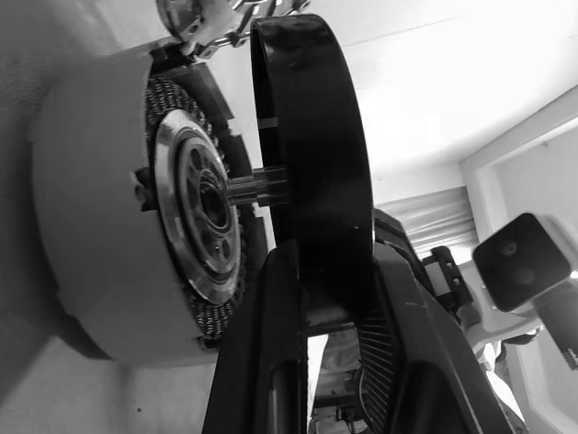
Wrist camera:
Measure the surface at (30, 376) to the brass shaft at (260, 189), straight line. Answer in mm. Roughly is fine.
60 mm
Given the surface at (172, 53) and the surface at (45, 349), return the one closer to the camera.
the surface at (45, 349)
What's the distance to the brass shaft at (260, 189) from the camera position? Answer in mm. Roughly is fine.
86 mm
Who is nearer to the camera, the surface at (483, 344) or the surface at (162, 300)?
the surface at (162, 300)
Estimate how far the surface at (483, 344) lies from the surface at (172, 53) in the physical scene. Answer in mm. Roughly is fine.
194 mm
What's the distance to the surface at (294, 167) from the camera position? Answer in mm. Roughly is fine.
66 mm
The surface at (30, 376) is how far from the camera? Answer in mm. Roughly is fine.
68 mm
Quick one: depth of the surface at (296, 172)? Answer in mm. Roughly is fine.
66 mm
